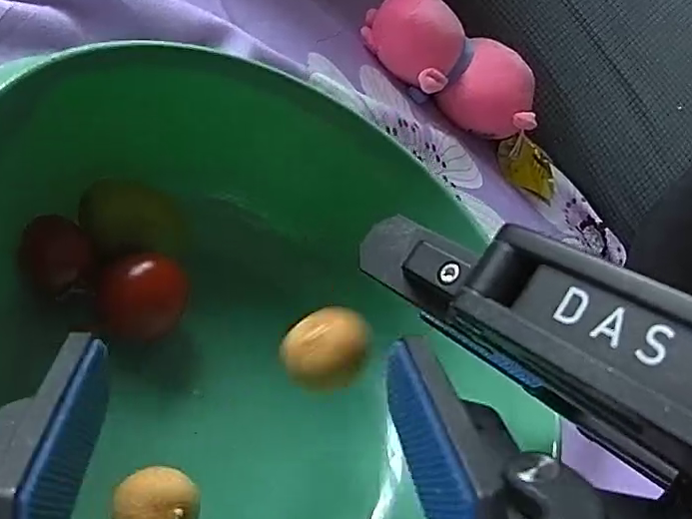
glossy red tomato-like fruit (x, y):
column 142, row 295
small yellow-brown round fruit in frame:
Yes.
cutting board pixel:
Not in the image.
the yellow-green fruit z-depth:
22.2 cm.
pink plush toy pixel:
column 449, row 73
